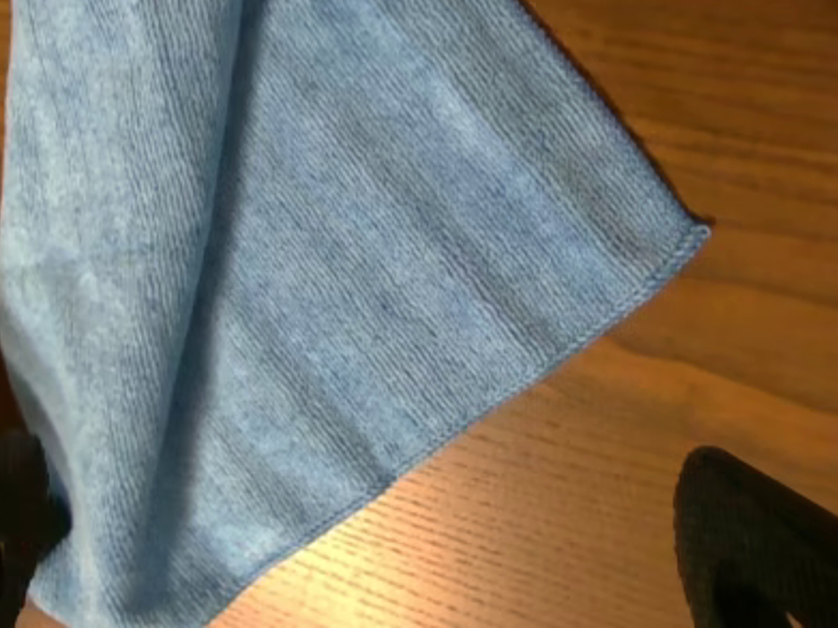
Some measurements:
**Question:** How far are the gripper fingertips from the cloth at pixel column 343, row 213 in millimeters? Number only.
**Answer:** 141

